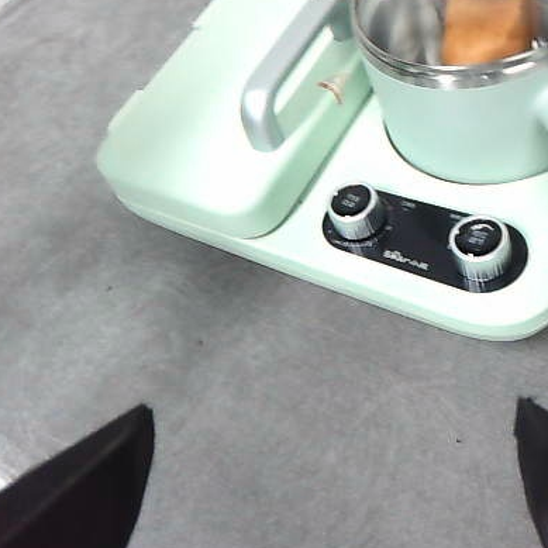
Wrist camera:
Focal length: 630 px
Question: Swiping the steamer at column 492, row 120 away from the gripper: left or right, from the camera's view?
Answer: Right

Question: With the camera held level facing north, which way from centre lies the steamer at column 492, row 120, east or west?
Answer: East

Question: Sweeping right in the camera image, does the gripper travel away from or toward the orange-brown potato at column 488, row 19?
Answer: Toward

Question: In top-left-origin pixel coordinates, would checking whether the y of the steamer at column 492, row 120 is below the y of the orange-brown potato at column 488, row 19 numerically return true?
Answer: No

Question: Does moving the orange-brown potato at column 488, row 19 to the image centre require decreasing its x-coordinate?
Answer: Yes

